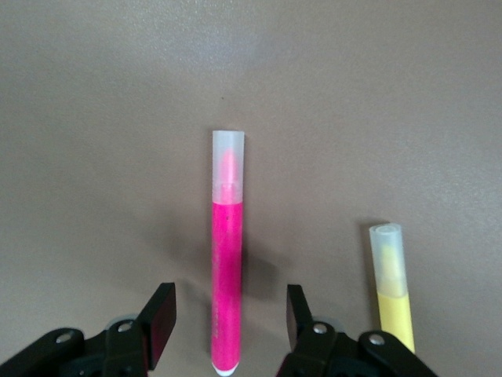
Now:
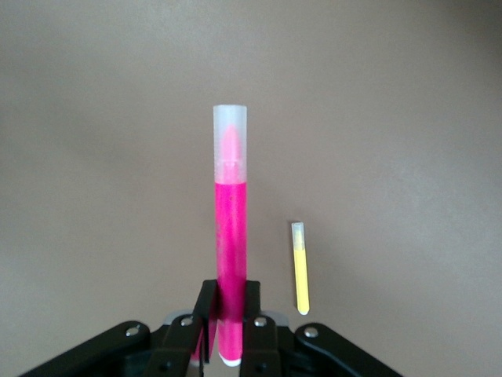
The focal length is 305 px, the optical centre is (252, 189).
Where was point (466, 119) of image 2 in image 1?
out of view
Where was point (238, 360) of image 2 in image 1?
moved
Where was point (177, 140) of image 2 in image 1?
[60, 35]
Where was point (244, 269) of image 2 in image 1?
moved
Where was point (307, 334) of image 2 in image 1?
on the gripper
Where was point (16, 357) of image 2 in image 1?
out of view
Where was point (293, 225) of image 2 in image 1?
[375, 230]
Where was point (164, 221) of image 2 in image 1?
[56, 246]
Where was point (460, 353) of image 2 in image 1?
out of view
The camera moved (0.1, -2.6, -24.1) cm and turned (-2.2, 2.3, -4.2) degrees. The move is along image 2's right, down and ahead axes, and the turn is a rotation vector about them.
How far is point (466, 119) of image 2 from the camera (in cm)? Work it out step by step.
Same point in image 1: out of view, so can't triangulate
Estimated depth ≈ 37.3 cm
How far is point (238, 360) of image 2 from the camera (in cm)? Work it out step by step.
Same point in image 1: it moved, so can't triangulate
Estimated depth ≈ 15.5 cm
